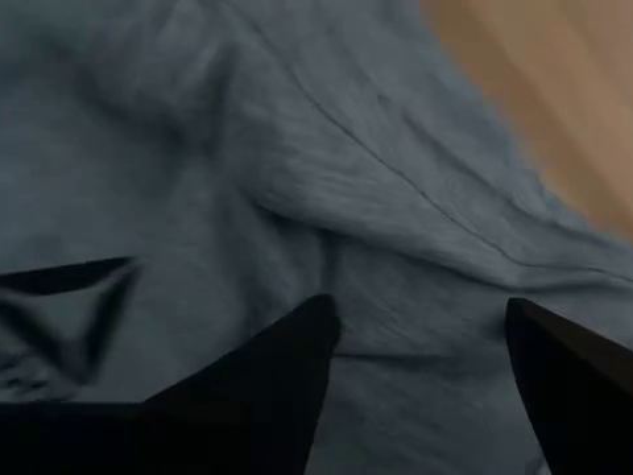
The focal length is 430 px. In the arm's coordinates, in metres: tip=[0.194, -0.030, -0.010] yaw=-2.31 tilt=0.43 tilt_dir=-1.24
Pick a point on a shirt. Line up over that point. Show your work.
Shirt: pixel (391, 224)
Spot straight below the gripper: (415, 310)
Error right in the image ≈ -0.006 m
Error up in the image ≈ 0.023 m
Image right, in the arm's axes = (cos(yaw), sin(yaw)) = (cos(-2.31), sin(-2.31)) = (-0.674, -0.739)
Image up, in the arm's axes = (-sin(yaw), cos(yaw)) = (0.739, -0.674)
Move = error right × image right + error up × image up = -0.006 × (-0.674, -0.739) + 0.023 × (0.739, -0.674) = (0.021, -0.011) m
Goal = tip + move = (0.194, -0.030) + (0.021, -0.011) = (0.215, -0.041) m
Length of the move = √(0.021² + (-0.011)²) = 0.024 m
Lined up before the move (within 0.02 m)? 0.024 ≥ 0.02, so no
